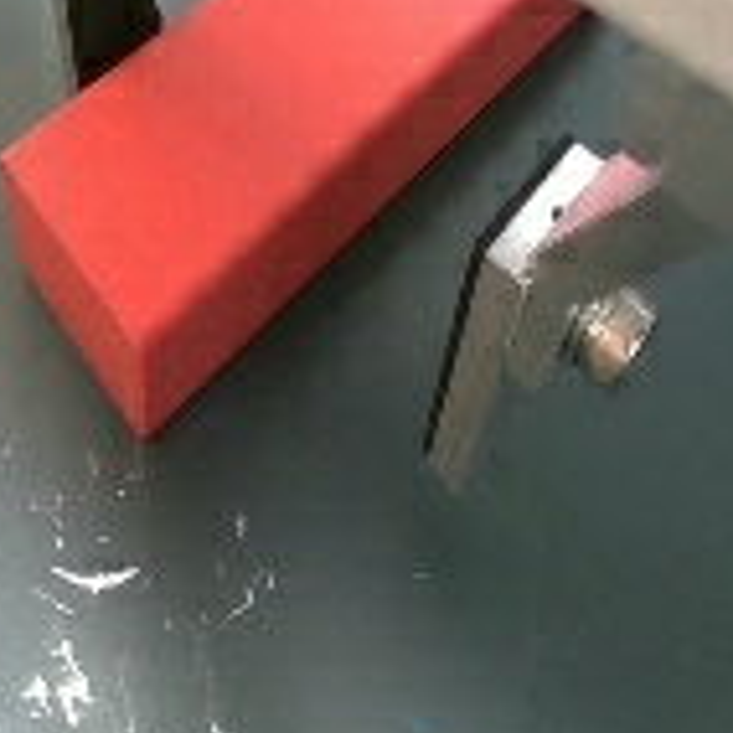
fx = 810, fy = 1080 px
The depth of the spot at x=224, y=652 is 0.131 metres.
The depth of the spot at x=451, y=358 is 0.128 metres.
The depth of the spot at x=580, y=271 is 0.108 metres.
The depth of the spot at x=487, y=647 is 0.140 metres.
